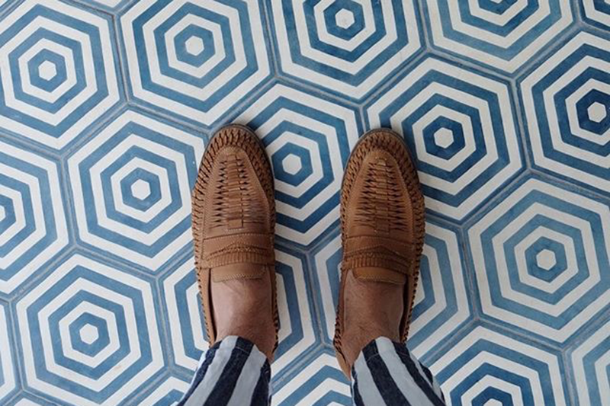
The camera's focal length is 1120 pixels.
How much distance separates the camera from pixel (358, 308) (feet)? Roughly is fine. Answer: It's about 4 ft away.
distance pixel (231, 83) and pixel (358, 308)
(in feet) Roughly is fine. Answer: They're about 1 ft apart.
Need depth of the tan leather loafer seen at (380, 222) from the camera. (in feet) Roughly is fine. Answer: About 4 ft from the camera.
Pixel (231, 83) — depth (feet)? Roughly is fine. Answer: Depth: 4 ft.
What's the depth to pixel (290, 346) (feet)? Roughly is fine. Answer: That's 4 ft.
